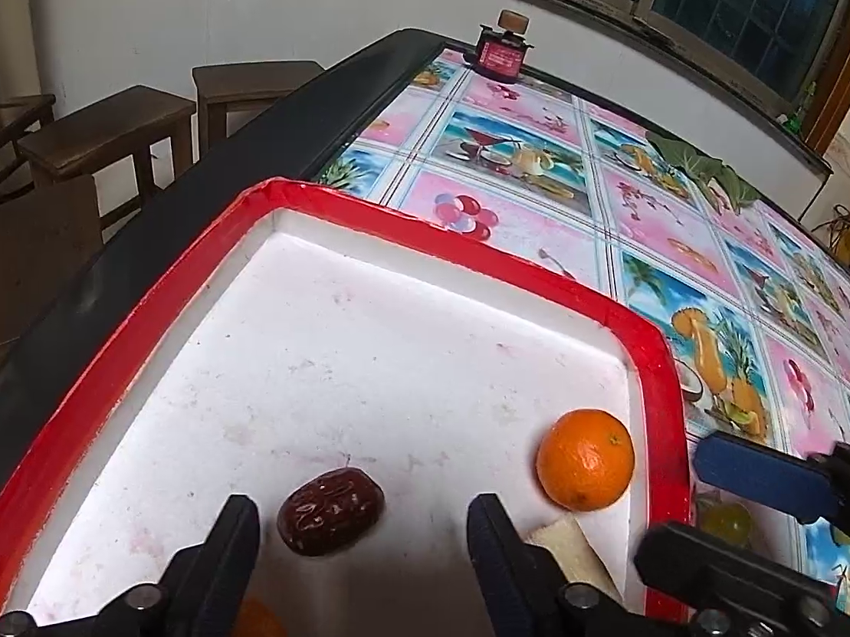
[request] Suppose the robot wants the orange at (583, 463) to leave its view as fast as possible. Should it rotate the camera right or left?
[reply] left
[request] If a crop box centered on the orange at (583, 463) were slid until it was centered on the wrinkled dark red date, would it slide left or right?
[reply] left
